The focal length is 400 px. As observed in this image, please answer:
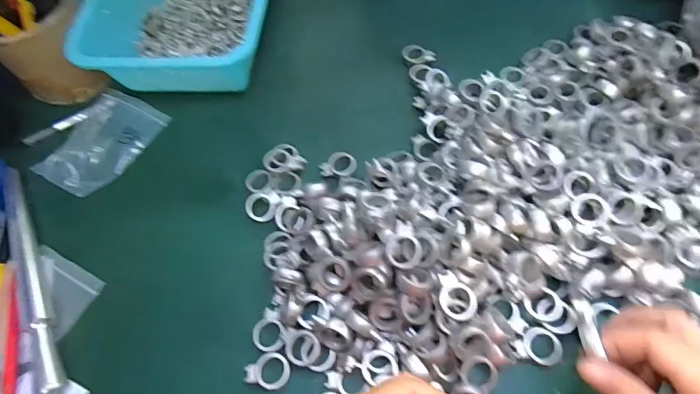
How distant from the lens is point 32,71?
1.344 feet

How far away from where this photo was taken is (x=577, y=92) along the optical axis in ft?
1.308

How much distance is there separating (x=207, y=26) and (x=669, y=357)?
0.522 meters

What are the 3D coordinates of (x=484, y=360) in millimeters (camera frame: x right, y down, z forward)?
(99, 120, 292)

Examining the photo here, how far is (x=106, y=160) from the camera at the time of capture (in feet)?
1.328

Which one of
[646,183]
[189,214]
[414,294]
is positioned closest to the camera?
[414,294]

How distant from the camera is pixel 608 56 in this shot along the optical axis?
16.67 inches

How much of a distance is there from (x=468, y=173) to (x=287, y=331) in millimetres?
195

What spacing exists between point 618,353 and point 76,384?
395 mm

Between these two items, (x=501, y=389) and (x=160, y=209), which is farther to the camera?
(x=160, y=209)

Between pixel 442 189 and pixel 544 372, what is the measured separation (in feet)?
0.526

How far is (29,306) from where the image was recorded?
0.334 metres

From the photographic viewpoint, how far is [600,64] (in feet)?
1.355

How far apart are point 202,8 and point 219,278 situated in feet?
1.073

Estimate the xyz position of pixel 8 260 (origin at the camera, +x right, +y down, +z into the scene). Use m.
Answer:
(-0.309, 0.057, 0.359)

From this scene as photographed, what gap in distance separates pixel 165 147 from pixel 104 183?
0.225ft

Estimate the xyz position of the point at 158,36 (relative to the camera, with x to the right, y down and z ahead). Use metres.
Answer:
(-0.225, -0.189, 0.467)

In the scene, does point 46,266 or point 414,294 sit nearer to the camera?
point 414,294

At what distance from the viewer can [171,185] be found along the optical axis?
0.409 meters

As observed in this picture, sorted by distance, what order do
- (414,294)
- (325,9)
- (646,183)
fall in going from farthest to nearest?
1. (325,9)
2. (646,183)
3. (414,294)

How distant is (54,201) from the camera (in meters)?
0.393

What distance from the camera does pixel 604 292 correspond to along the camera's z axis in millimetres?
320
